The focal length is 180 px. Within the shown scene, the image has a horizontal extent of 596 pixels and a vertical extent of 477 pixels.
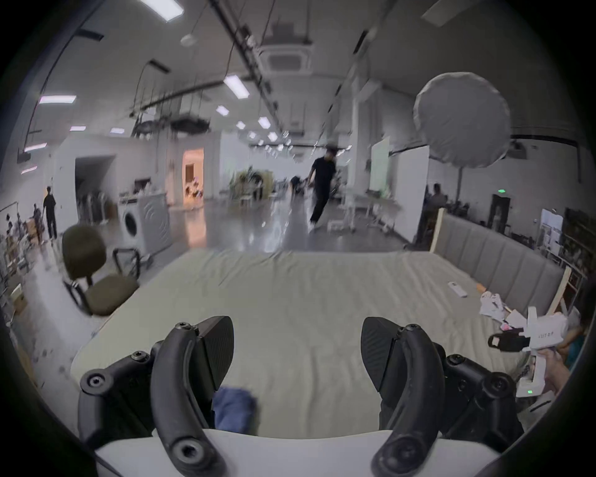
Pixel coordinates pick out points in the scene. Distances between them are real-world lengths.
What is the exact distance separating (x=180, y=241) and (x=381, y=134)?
268.51 inches

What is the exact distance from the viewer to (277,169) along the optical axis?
23.996 feet

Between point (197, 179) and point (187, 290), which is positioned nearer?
point (187, 290)

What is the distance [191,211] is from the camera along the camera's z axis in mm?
5007

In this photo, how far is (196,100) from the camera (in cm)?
489.7

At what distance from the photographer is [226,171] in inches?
259.50

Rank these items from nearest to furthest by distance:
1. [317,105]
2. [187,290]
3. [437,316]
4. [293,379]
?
[293,379], [437,316], [187,290], [317,105]

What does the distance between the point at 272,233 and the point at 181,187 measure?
5683mm

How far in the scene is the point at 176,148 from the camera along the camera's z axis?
19.156ft

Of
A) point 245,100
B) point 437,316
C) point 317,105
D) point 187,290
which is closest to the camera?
point 437,316

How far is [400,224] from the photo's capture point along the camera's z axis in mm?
3296

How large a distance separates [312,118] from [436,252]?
8.24 meters

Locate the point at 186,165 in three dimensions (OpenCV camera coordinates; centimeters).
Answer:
(-474.1, -313.8, 612.7)

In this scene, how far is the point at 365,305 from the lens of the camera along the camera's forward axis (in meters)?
0.68

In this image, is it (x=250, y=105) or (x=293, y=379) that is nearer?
(x=293, y=379)

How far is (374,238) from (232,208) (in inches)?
176.46

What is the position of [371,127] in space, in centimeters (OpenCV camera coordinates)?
(259.5, -400.5, 516.1)

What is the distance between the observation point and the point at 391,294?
2.462 ft

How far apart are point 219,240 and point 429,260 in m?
2.91

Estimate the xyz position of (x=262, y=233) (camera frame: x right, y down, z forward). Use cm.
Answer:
(-67.8, -11.7, 331.7)

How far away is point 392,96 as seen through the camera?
192.06 inches

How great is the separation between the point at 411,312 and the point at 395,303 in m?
0.09

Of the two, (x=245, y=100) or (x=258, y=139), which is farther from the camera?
(x=258, y=139)
